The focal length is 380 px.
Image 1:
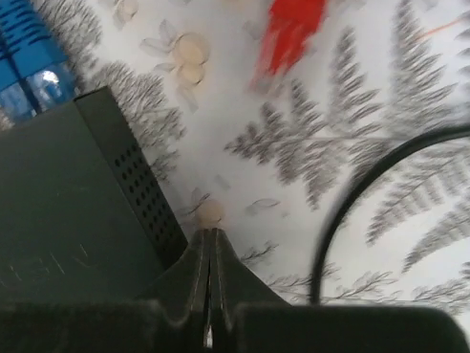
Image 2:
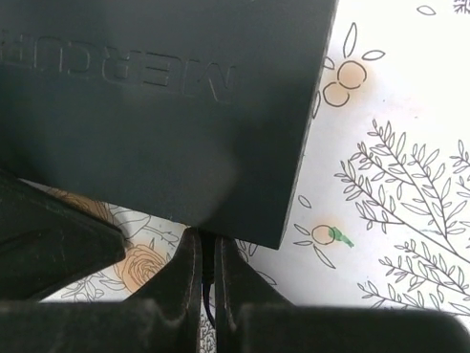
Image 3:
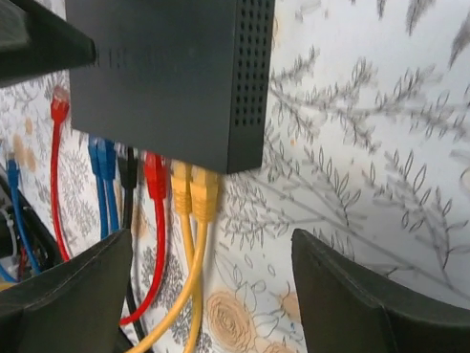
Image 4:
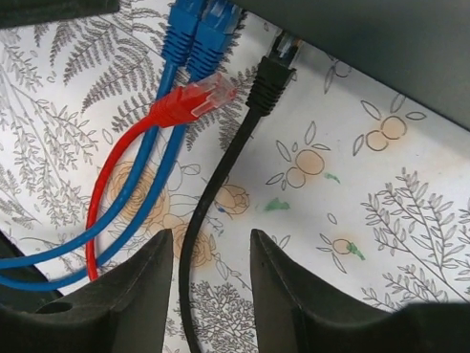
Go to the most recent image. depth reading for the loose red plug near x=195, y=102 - 15 centimeters
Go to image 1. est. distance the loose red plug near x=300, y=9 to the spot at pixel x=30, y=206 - 10 centimeters
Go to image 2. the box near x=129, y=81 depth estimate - 12 centimeters
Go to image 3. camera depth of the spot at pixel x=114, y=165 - 27 centimeters
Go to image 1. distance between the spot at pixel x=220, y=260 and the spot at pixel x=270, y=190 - 4 centimeters
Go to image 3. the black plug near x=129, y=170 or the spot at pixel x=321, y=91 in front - the spot at pixel x=321, y=91
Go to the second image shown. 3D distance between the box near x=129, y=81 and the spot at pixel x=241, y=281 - 7 centimeters
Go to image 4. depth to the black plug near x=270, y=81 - 15 centimeters
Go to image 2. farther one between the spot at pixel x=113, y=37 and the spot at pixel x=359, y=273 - the spot at pixel x=359, y=273
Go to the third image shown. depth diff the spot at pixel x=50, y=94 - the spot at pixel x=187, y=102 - 17 centimeters
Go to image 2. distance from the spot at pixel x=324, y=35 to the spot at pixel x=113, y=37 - 7 centimeters
